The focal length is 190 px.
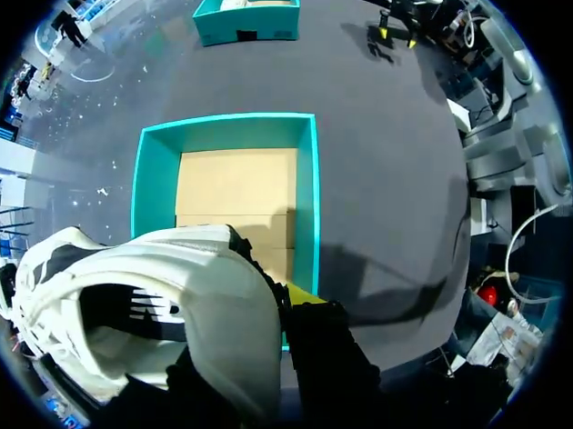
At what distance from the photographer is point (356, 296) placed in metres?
0.403

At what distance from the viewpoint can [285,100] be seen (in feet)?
1.342

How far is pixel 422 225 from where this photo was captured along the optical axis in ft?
1.381

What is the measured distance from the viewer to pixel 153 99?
38.6cm

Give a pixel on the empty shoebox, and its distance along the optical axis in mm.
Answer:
(314, 189), 261 mm

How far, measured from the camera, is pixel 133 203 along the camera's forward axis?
0.242m

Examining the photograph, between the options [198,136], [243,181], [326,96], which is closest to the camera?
[198,136]

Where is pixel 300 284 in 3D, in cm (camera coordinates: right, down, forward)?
(2.5, 12.1, 32.0)

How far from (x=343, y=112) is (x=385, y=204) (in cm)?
24.7

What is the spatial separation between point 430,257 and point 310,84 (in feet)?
1.876

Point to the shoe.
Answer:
(150, 306)

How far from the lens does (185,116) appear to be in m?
0.392

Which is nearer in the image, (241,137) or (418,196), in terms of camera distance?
(241,137)

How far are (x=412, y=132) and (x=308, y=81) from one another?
324 mm

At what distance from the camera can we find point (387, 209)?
1.361ft

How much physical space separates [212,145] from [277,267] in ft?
0.943

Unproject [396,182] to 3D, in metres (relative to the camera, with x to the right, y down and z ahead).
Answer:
(0.273, -0.079, 0.419)

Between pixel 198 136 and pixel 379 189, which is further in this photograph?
pixel 379 189

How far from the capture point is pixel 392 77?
1.433 feet
